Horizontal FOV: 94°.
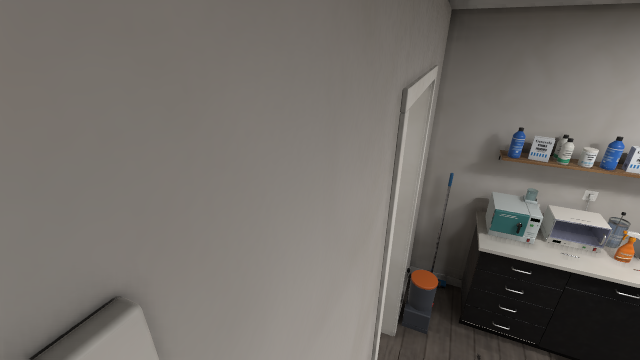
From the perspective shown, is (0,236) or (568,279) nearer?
(0,236)

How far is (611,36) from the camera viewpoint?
187.0cm

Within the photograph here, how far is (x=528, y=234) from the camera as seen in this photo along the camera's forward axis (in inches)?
84.99

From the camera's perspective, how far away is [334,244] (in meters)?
0.467

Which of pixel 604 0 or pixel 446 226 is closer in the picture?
pixel 604 0

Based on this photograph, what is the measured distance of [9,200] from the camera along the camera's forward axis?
102 mm

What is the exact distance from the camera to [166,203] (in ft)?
0.530

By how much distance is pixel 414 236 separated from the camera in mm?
2978

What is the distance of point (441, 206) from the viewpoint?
2.745m

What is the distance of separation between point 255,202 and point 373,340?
1.194 meters

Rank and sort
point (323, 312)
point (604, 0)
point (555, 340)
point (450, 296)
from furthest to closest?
point (450, 296)
point (555, 340)
point (604, 0)
point (323, 312)

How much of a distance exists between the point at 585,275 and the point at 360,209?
2199 millimetres

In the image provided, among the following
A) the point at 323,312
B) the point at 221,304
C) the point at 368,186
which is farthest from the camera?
the point at 368,186

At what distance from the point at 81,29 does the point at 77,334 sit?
0.400ft

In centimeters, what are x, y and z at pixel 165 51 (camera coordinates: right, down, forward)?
(-7.6, -6.3, 14.5)

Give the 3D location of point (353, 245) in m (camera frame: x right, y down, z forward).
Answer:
(0.066, 0.130, 0.589)

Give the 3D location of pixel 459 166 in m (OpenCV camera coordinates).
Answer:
(1.192, -0.115, 2.544)

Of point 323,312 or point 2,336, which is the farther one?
point 323,312

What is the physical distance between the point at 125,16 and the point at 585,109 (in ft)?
9.036

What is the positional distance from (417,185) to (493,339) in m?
1.617

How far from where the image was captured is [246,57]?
0.658 feet

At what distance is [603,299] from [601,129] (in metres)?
1.150

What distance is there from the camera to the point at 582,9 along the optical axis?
6.155 feet
